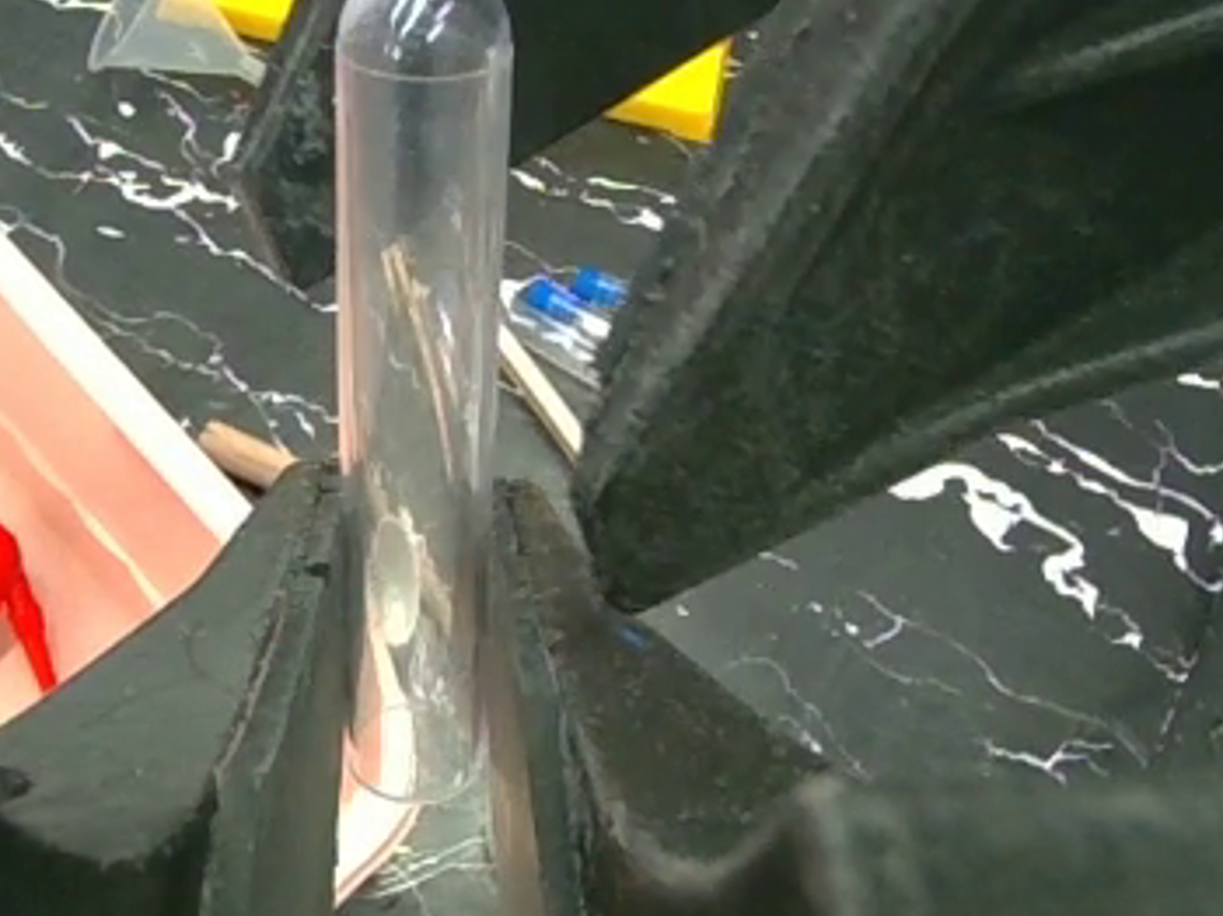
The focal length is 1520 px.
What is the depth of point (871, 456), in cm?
9.7
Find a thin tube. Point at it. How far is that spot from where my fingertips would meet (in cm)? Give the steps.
Where the fingertips would meet: at (412, 502), depth: about 14.9 cm
Thin tube: at (428, 54), depth: about 10.2 cm
Ahead = object depth - fingertip depth = 10.2 - 14.9 = -4.7 cm
Right of the fingertips: about 0.2 cm
Down from the fingertips: about -3.6 cm
Distance = sqrt(ahead^2 + right^2 + down^2) = sqrt((-4.7)^2 + 0.2^2 + (-3.6)^2) = 5.9 cm
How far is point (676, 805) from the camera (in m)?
0.072
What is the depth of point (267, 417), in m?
0.544
